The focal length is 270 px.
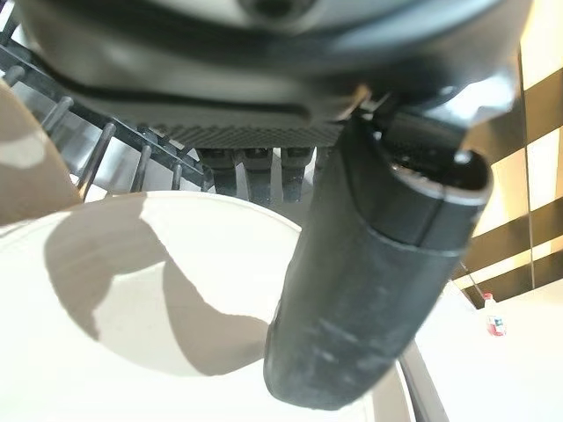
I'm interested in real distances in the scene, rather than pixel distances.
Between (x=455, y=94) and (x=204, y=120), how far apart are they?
53 mm

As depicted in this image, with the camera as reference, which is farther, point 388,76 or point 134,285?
point 134,285

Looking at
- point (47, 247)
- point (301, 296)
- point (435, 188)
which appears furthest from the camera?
point (47, 247)

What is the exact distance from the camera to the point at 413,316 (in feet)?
0.202

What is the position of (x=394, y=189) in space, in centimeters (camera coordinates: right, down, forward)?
(1.8, -0.6, 4.8)

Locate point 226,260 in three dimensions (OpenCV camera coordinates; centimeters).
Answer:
(-3.6, 2.1, 14.3)

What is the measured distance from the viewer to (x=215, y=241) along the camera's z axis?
0.139 m

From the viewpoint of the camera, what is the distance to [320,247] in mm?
62

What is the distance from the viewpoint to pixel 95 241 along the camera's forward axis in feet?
0.383

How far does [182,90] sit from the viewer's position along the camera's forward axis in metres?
0.051

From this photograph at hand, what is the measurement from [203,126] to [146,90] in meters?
0.017

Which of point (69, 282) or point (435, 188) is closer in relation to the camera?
point (435, 188)

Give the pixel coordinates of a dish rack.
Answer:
(96,154)

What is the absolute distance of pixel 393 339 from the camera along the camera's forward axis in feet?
0.215

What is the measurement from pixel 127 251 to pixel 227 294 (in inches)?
2.06

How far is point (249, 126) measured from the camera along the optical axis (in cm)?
6.8

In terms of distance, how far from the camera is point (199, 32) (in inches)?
1.63
